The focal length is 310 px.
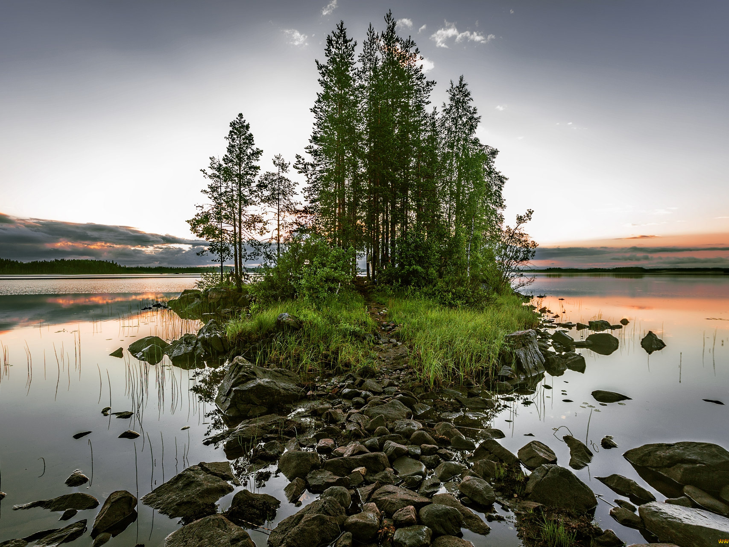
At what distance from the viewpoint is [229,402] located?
6.75 m

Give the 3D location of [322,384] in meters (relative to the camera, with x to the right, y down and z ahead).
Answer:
(-1.06, 2.86, 8.00)

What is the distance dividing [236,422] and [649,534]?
6.46 meters

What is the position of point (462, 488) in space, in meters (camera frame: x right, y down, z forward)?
(1.25, 2.71, 3.86)

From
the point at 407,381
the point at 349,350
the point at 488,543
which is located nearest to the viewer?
the point at 488,543

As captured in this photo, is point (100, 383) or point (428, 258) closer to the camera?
point (100, 383)

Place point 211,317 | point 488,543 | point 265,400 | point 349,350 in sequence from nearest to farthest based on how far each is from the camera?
1. point 488,543
2. point 265,400
3. point 349,350
4. point 211,317

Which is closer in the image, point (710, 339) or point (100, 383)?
point (100, 383)

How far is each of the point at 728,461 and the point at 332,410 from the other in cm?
606

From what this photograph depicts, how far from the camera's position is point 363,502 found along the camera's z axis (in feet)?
12.3

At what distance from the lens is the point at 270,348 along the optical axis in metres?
10.0

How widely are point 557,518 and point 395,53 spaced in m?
27.4

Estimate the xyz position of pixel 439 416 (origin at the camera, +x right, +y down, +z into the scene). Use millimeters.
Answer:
(1554, 2928, 6293)

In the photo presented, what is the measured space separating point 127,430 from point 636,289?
60.1 metres

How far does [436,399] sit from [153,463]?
5.46m

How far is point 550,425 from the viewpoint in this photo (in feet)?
19.8

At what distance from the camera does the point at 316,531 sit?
315 centimetres

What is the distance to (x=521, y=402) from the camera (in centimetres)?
718

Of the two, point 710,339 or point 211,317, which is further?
point 211,317

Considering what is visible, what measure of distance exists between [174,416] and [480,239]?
1952 cm

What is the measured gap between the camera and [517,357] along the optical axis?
374 inches

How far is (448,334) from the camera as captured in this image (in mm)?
10408

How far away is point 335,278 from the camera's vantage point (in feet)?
51.5
